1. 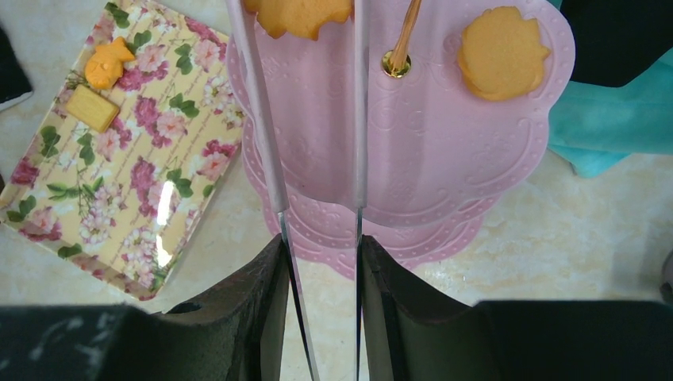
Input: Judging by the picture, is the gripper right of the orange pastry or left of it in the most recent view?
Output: Right
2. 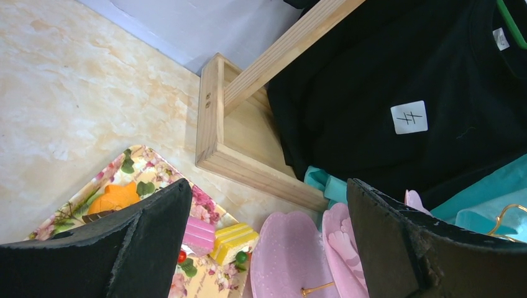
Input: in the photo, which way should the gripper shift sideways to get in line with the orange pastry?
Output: Left
